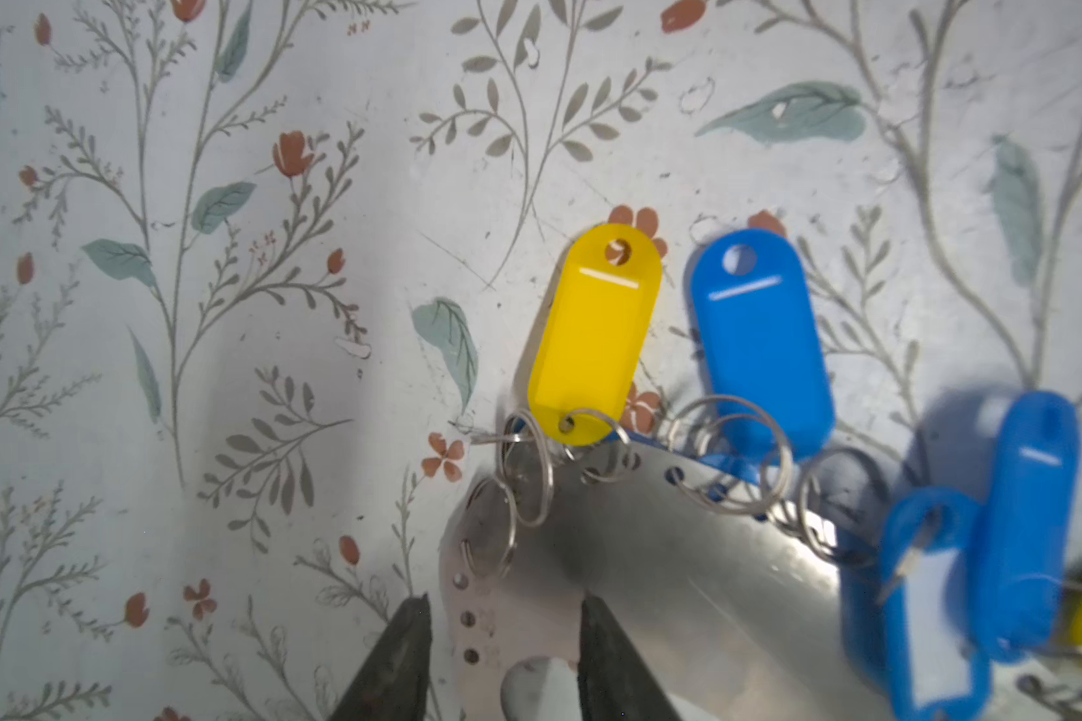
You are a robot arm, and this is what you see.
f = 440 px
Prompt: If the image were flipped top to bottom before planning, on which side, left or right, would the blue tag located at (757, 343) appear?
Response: Right.

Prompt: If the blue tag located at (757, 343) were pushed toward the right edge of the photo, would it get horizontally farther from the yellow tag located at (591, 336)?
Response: Yes.

